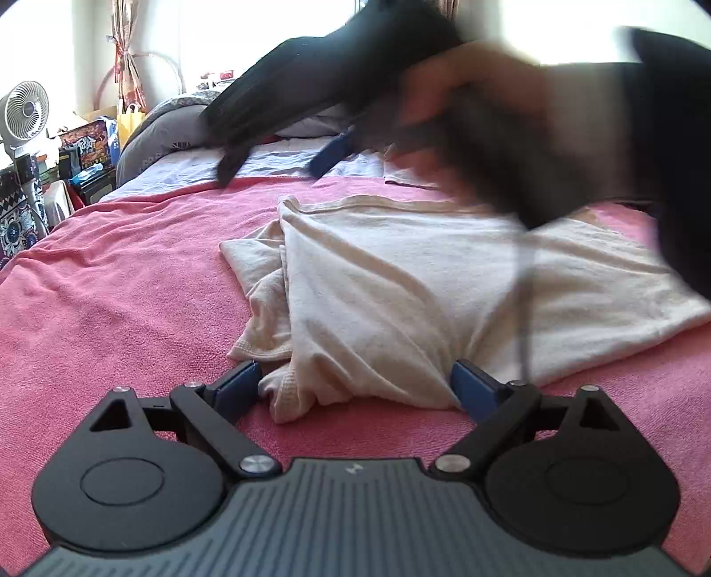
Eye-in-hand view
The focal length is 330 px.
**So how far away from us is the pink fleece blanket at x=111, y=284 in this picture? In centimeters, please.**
20.6 centimeters

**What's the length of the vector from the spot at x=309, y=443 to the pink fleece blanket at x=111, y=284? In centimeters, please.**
20.5 centimeters

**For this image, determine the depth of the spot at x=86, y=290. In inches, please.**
7.7 inches

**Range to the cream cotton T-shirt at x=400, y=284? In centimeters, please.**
18.2 centimeters

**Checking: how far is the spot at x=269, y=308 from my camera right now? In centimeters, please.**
17.1 centimeters

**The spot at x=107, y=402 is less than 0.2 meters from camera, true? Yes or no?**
yes

